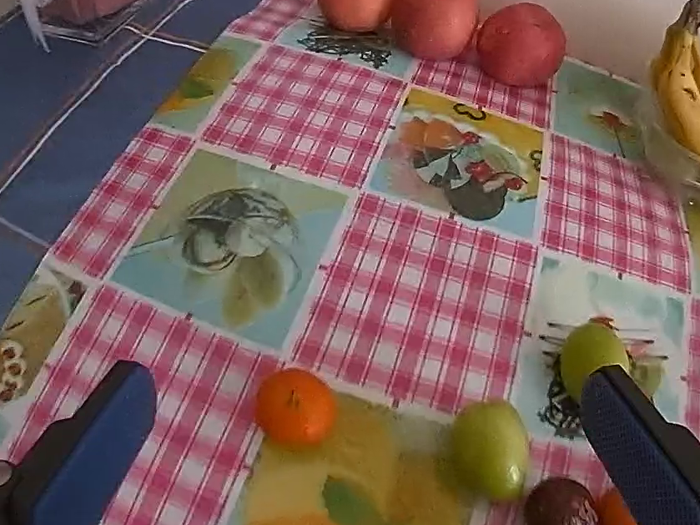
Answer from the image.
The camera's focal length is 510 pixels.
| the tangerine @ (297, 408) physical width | 1.5 inches |
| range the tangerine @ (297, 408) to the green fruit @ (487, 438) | 3.5 inches |
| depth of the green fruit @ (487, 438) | 8.6 inches |
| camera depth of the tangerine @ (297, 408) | 8.7 inches |
